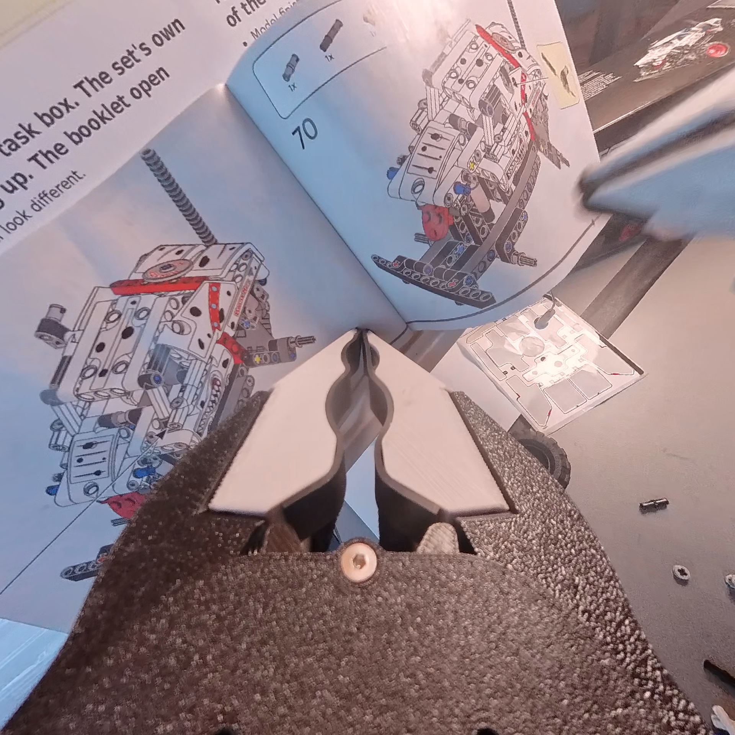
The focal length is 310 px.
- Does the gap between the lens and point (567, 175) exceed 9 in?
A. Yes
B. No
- B
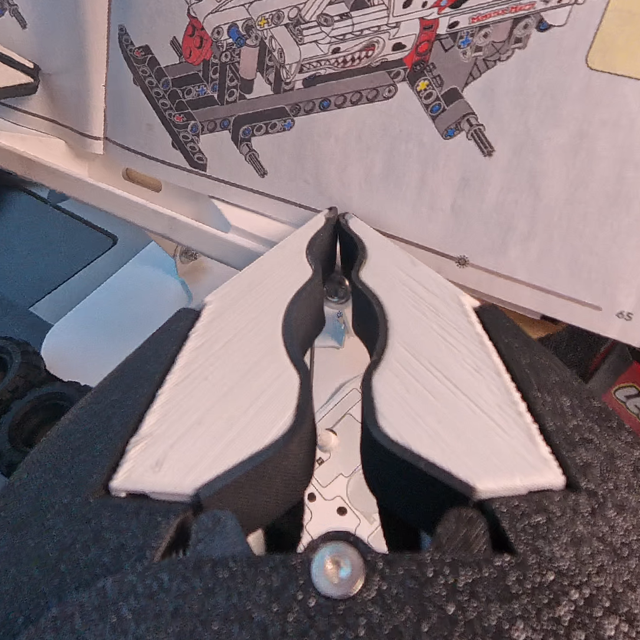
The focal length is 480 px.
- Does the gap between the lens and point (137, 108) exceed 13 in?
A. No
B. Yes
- A
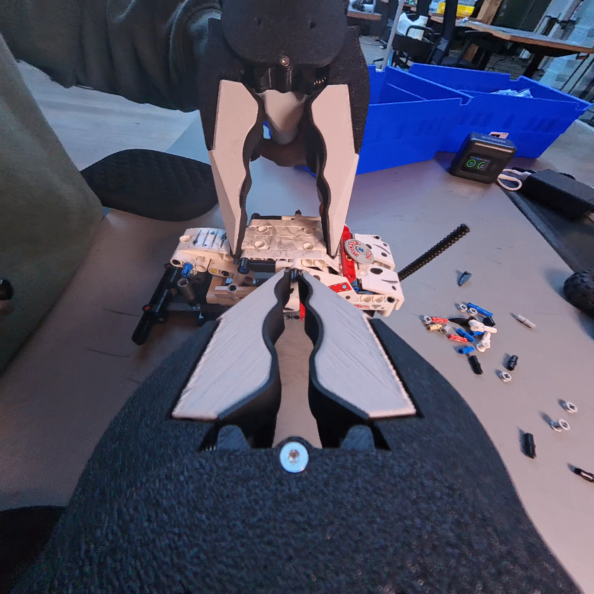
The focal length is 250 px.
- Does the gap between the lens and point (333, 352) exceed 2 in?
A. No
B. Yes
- B
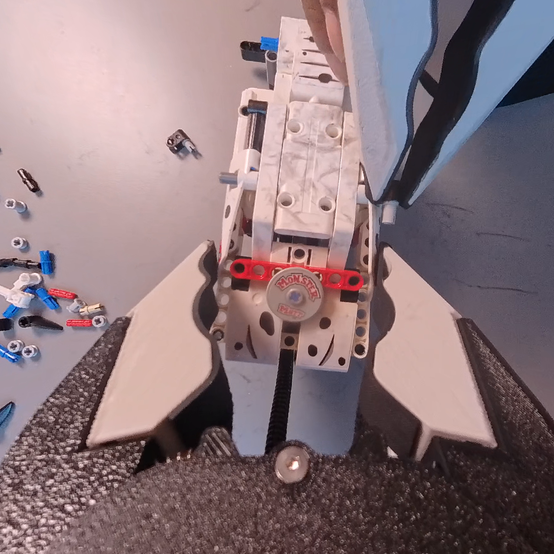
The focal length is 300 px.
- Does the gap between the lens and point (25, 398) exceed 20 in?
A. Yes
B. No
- B
